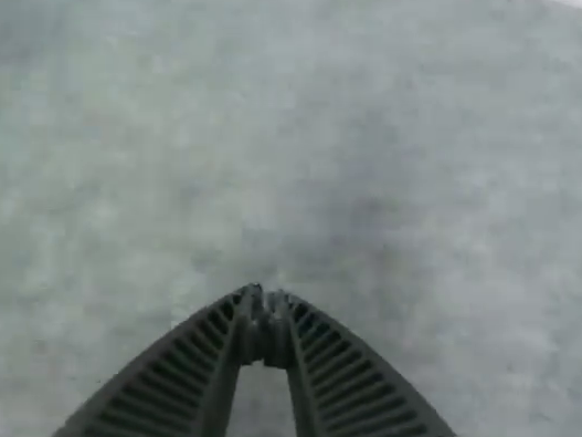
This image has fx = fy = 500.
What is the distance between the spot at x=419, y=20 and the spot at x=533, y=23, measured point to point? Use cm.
Straight line: 7.2cm.

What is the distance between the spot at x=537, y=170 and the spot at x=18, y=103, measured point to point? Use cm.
Straight line: 22.3cm.

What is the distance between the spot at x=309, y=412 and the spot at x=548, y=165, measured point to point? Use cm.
Straight line: 20.1cm.

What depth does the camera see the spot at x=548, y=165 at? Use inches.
That's 9.3in.

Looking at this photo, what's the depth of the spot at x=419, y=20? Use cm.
I'd estimate 25.0cm.

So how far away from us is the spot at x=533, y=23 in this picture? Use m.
It's 0.271m away.

